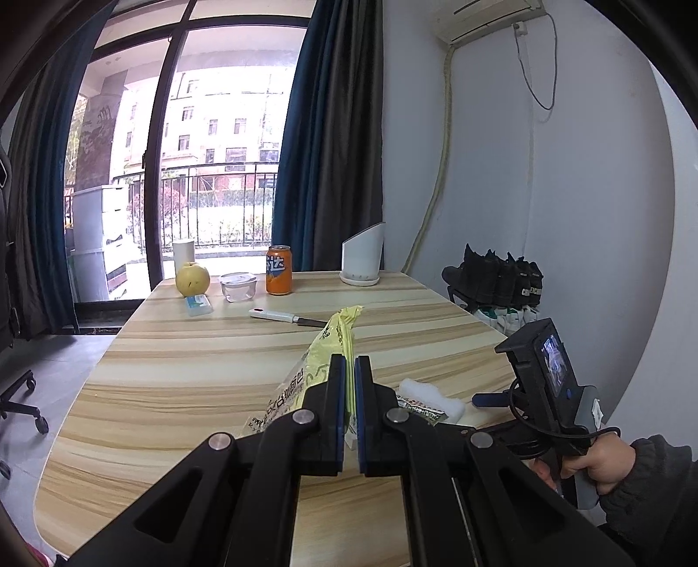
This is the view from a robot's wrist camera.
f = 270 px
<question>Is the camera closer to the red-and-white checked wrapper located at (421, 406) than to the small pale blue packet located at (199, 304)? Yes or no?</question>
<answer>Yes.</answer>
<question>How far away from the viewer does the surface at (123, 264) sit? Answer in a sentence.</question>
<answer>That's 1649 millimetres.</answer>
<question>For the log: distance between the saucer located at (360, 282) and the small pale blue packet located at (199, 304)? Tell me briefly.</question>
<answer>Around 415 millimetres, point to point.</answer>
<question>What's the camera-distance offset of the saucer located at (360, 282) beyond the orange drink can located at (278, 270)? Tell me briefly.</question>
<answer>129 millimetres more distance.</answer>
